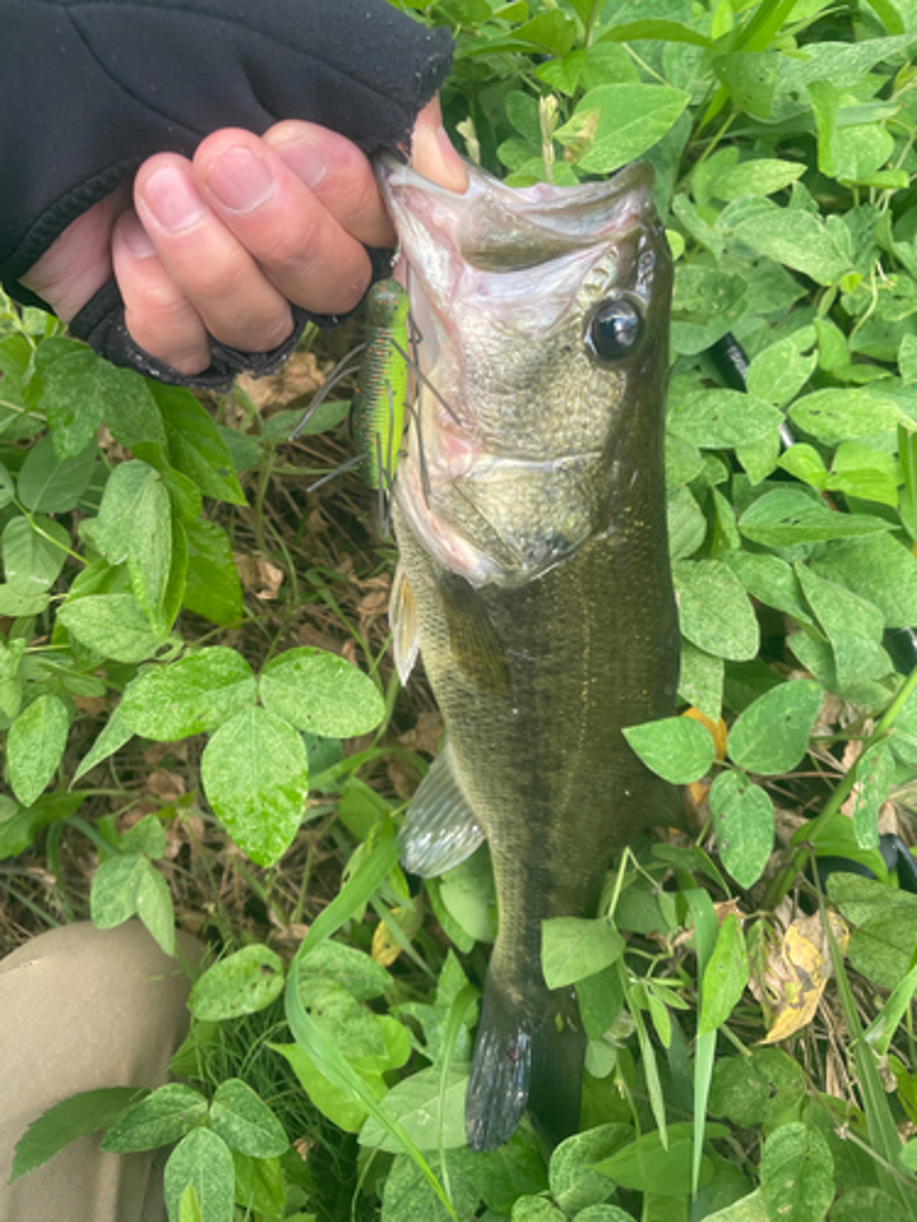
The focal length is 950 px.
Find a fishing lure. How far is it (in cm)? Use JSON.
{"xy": [382, 384], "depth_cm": 22.5}
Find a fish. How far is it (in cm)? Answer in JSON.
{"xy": [531, 575], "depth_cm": 27.6}
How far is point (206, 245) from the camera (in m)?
0.219
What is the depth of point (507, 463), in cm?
26.1
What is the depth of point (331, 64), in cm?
21.2
